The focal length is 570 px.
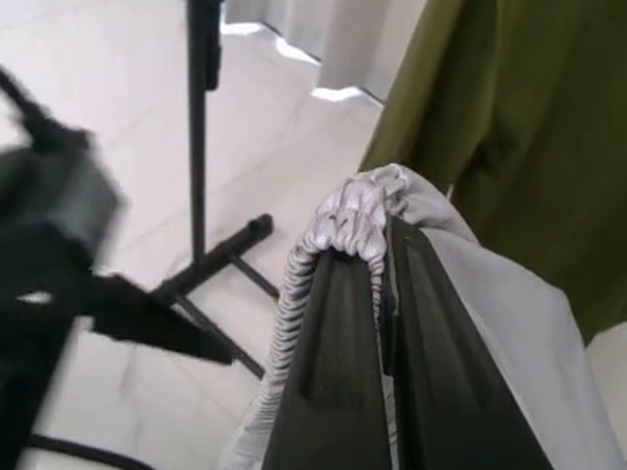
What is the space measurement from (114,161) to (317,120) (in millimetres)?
519

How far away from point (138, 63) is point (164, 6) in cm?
29.4

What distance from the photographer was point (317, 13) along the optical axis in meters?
1.535

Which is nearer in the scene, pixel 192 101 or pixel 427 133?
pixel 427 133

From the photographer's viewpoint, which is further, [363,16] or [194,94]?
[363,16]

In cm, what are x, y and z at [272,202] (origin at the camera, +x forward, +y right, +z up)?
(129.1, -8.7, 7.3)

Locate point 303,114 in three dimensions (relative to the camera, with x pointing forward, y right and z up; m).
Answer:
(1.507, -0.020, 0.317)

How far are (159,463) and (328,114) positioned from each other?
0.969m

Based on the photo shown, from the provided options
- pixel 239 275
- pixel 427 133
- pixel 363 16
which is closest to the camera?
pixel 427 133

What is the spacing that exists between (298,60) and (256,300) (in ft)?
2.727

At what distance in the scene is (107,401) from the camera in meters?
0.952

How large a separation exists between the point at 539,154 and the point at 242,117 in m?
1.054

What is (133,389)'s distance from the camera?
973 mm

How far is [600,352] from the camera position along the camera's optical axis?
1184 millimetres

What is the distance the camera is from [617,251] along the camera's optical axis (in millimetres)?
587

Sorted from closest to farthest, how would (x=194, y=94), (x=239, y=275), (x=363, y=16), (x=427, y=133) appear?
(x=427, y=133)
(x=194, y=94)
(x=239, y=275)
(x=363, y=16)

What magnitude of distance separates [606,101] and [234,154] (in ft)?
3.312

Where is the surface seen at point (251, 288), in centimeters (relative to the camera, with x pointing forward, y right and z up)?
(113.9, -11.9, -10.5)

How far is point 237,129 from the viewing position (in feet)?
4.684

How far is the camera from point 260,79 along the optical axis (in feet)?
5.150

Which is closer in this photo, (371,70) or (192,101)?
(192,101)

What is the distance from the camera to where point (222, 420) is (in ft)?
3.160

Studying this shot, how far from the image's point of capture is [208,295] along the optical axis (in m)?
1.112
